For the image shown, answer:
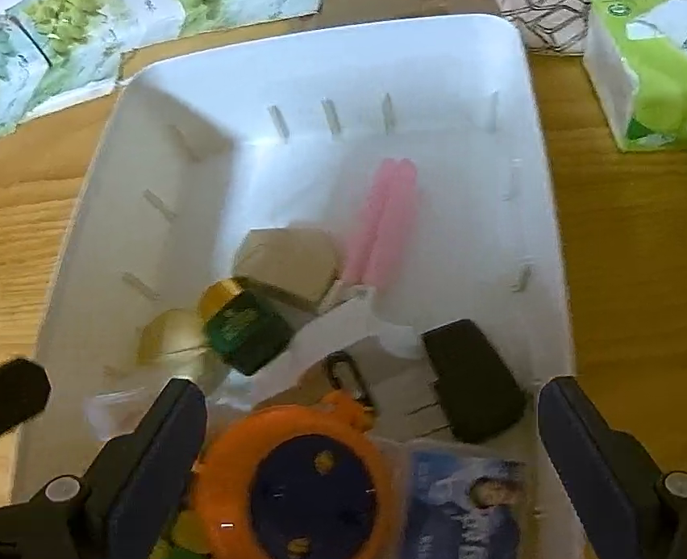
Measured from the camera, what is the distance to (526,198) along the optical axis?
23.8 centimetres

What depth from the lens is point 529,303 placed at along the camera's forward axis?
9.50 inches

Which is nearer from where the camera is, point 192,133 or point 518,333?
point 518,333

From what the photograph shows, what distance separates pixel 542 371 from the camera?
0.205 meters

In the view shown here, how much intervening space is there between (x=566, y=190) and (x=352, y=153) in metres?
0.142

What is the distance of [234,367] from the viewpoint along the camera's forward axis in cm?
25.9

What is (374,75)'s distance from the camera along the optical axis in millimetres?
289

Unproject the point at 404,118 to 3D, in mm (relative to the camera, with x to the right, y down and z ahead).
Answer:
(40, -106, 318)

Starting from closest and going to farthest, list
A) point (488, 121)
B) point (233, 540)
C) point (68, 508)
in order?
point (68, 508) < point (233, 540) < point (488, 121)

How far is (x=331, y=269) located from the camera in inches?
10.68

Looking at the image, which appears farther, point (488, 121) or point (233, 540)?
point (488, 121)

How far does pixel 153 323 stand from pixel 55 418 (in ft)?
0.300

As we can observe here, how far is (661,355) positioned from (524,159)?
0.436 ft

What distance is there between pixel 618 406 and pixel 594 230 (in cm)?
10.6

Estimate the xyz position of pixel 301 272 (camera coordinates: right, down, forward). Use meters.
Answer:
(-0.023, -0.004, 0.273)

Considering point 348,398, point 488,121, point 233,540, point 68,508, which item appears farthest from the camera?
point 488,121

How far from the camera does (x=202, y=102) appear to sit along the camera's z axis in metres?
0.321

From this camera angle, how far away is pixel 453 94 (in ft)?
0.968

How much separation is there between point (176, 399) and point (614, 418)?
0.722ft

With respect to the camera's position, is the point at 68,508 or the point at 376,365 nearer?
the point at 68,508

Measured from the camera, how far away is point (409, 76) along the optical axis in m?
0.287

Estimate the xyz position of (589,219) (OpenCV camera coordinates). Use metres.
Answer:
(0.149, -0.035, 0.276)

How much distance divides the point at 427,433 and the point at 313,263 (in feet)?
0.359
